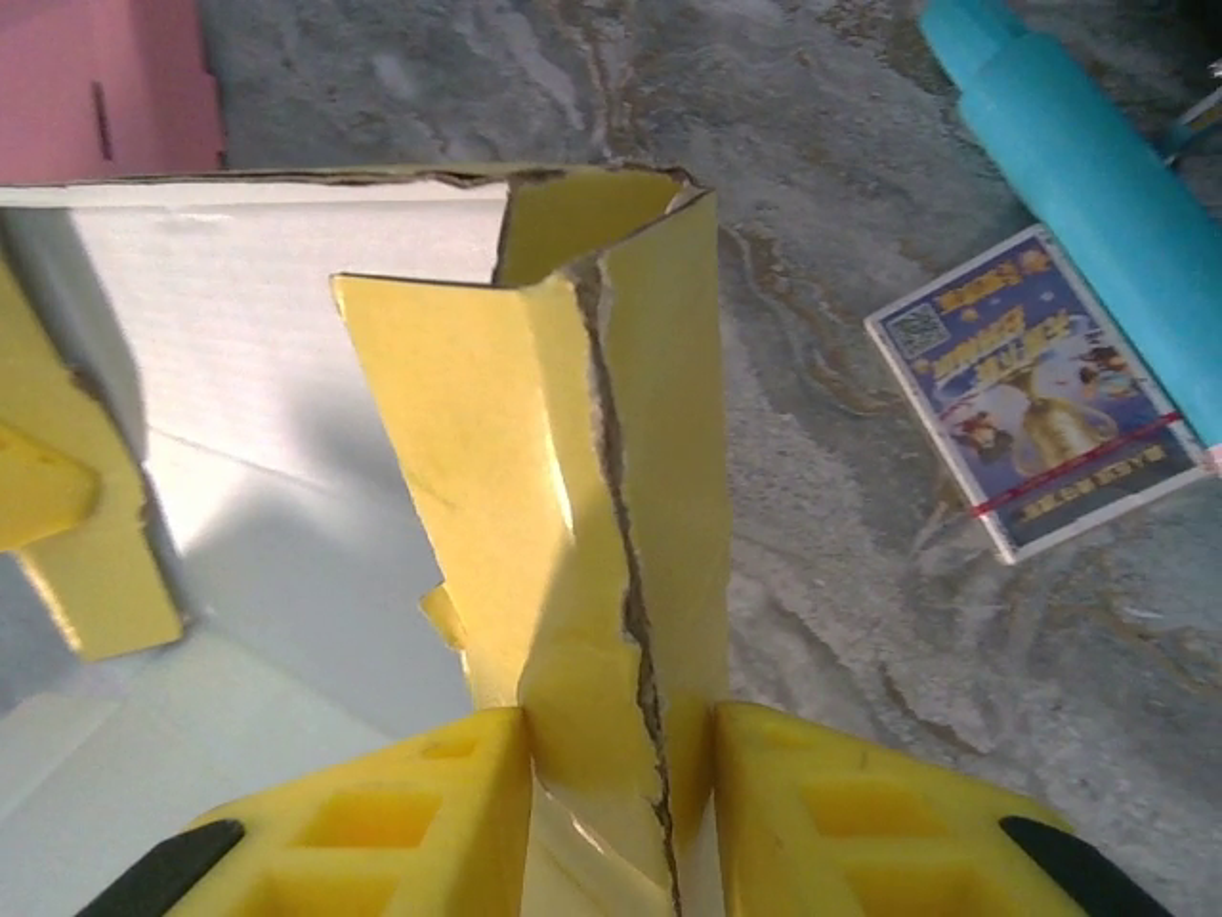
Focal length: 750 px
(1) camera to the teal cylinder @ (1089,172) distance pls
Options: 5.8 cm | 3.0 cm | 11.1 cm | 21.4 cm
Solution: 21.4 cm
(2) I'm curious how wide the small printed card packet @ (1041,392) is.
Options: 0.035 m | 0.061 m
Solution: 0.061 m
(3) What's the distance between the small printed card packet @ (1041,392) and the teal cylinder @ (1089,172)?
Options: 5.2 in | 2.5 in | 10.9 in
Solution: 2.5 in
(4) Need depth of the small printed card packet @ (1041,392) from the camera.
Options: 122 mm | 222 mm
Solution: 222 mm
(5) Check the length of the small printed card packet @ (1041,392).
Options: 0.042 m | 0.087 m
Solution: 0.087 m
